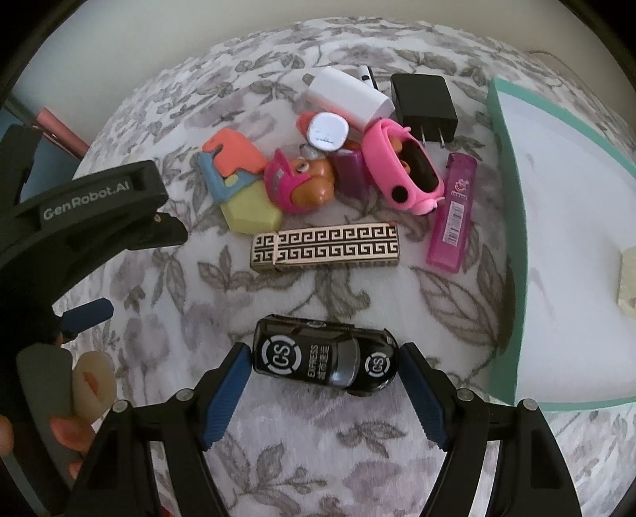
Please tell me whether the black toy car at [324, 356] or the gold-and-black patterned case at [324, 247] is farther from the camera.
gold-and-black patterned case

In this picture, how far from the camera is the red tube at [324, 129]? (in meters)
0.107

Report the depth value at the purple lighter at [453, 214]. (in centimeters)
11.8

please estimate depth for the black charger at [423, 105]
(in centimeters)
12.0

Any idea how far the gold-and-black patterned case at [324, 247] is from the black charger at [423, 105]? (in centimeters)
11.7

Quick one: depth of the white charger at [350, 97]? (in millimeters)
104

